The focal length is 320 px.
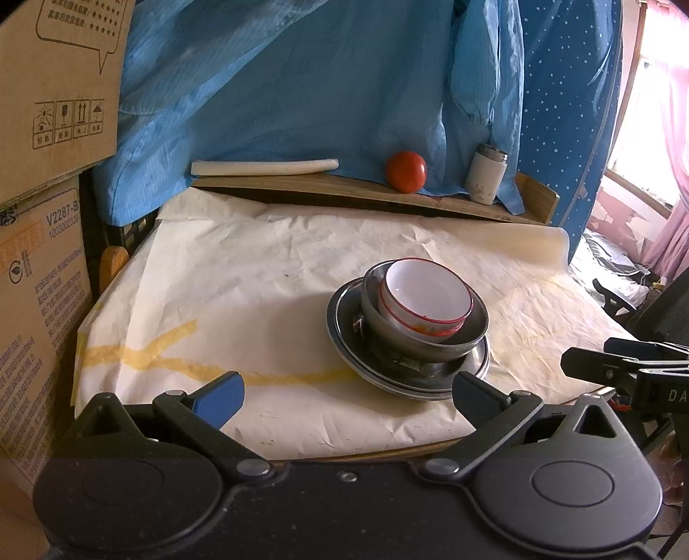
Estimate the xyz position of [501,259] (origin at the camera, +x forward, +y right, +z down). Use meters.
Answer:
(0.545, 0.283, -0.070)

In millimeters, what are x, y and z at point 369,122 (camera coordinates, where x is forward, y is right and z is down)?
(473, 36, -286)

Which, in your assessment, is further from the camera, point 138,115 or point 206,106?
point 206,106

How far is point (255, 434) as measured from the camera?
0.655ft

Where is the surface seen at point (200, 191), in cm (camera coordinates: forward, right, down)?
(41.9, -21.7, -15.6)

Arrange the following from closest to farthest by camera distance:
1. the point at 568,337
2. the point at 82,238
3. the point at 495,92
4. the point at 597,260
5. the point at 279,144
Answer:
the point at 82,238
the point at 495,92
the point at 568,337
the point at 279,144
the point at 597,260

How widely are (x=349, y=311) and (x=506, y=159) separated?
45.0cm

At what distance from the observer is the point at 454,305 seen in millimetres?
283

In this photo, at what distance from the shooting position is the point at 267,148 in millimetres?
455

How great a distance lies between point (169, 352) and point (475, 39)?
536 mm

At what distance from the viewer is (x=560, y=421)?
74mm

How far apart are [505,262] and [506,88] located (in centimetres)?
33.3

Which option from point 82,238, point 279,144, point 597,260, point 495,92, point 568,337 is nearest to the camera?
point 82,238

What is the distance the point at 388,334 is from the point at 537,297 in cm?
33.9

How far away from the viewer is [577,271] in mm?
1369

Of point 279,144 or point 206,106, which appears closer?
point 206,106

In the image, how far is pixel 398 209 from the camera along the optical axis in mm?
584

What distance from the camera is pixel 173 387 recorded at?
212 mm

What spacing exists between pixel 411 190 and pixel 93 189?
0.454 meters

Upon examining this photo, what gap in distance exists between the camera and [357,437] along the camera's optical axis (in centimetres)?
22.0

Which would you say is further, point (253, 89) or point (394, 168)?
point (394, 168)

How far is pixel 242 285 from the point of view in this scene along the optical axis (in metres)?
0.337

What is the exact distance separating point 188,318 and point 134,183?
0.175 metres
